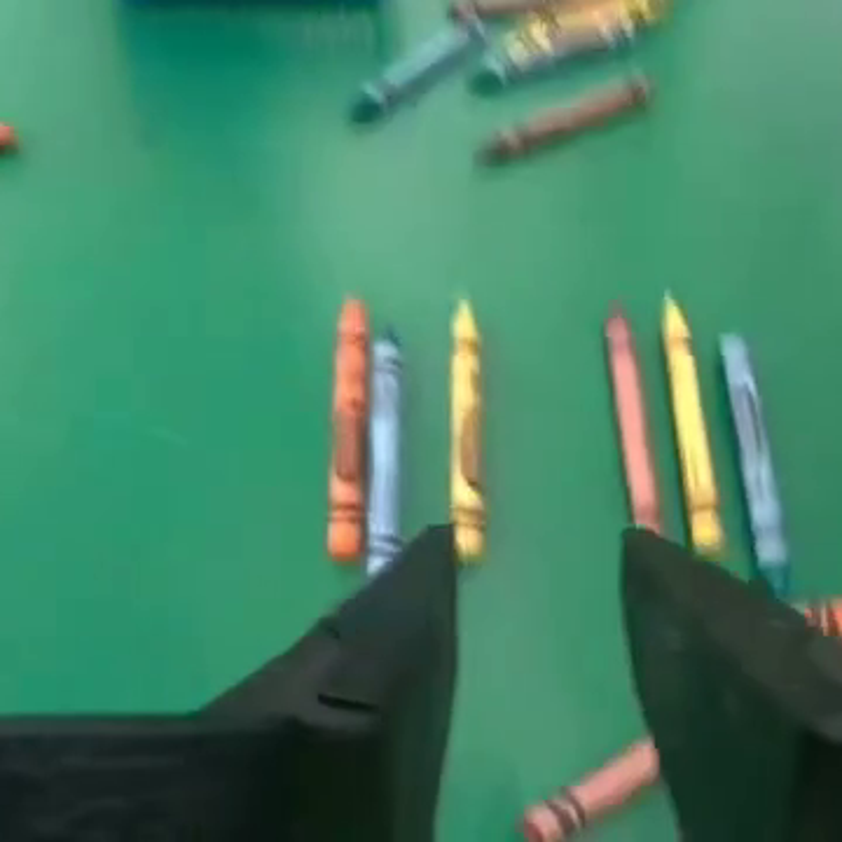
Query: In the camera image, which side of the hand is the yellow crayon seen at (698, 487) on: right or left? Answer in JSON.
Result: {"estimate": "right"}
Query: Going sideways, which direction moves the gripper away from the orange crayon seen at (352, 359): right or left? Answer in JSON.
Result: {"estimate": "right"}
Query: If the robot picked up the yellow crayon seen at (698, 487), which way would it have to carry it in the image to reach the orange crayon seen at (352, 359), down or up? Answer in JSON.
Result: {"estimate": "up"}
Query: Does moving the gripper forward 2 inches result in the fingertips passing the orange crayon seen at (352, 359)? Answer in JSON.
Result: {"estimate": false}
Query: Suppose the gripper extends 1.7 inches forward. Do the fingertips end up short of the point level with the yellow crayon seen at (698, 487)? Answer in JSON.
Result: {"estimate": true}
